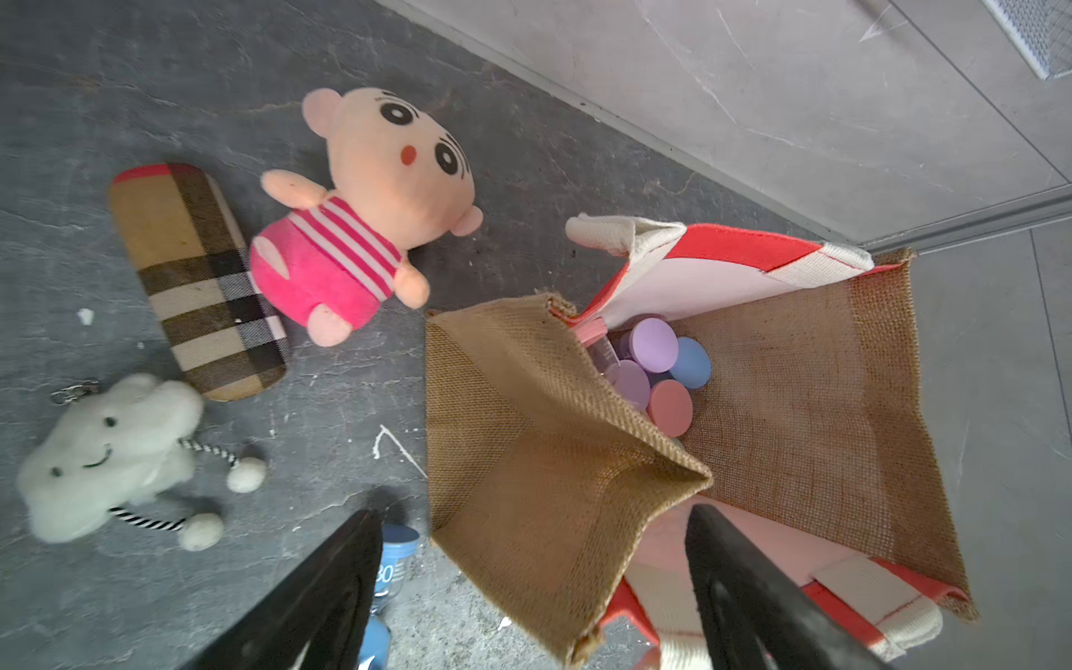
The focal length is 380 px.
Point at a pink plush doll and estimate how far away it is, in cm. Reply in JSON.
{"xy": [329, 263], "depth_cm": 25.4}
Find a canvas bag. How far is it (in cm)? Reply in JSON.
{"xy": [787, 408], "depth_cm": 27.9}
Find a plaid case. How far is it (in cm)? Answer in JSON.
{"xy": [176, 224], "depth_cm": 24.9}
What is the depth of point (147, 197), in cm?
24.5
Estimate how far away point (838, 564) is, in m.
0.206
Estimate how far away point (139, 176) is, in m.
0.246
